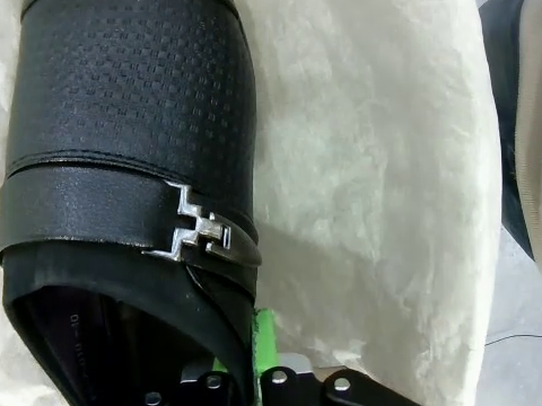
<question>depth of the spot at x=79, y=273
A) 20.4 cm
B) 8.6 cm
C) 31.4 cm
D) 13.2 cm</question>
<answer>B</answer>
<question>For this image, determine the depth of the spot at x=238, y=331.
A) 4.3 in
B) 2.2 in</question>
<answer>A</answer>
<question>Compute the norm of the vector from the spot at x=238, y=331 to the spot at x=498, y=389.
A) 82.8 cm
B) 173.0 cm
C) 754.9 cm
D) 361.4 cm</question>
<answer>B</answer>
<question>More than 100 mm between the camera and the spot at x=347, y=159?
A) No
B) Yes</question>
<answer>B</answer>
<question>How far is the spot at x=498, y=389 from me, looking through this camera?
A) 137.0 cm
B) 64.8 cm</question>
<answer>A</answer>
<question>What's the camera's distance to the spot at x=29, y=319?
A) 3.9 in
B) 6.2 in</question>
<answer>A</answer>
